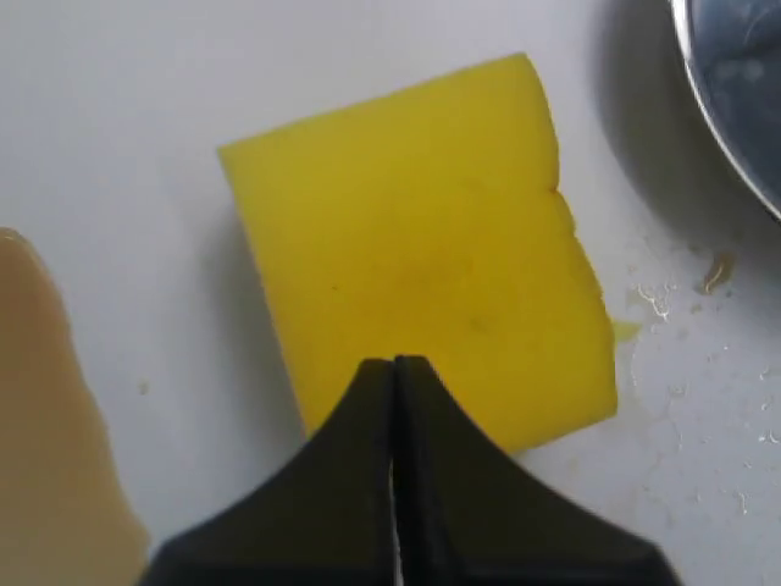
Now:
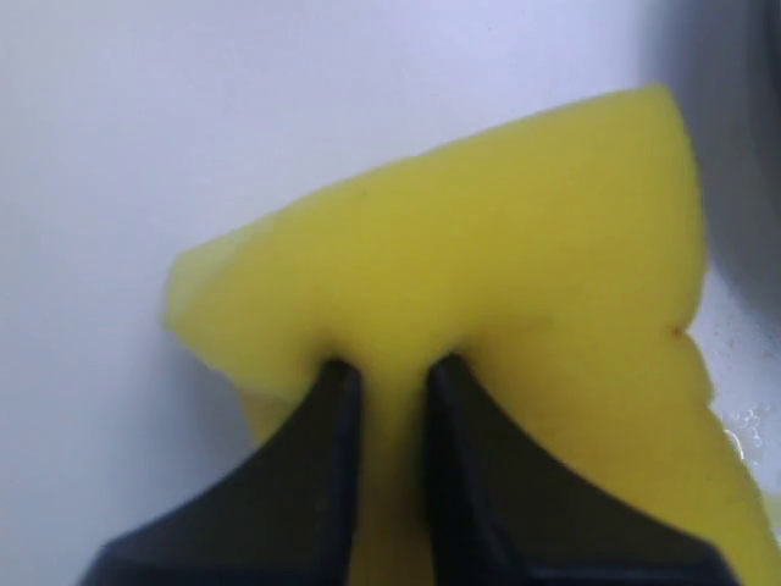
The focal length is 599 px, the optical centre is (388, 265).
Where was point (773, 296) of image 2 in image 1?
[672, 217]
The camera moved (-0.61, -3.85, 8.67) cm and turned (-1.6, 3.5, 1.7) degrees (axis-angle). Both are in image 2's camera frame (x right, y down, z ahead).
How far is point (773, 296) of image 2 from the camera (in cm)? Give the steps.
Match in image 1: (672, 217)
Lens distortion: small
Corrected for the turn = (672, 217) rotated by (1.6, -3.5, -1.7) degrees = (627, 194)
Disparity in x = 627 - 773 = -146 px
Pixels from centre = 627 - 388 = 239 px
Depth = (focal length * move right - pixels from centre * move ahead) / disparity = (599 * (-0.61) - 239 * 8.67) / (-146) = (-365.39 - 2072.13) / (-146) = -2437.52 / (-146) = 16.7 cm
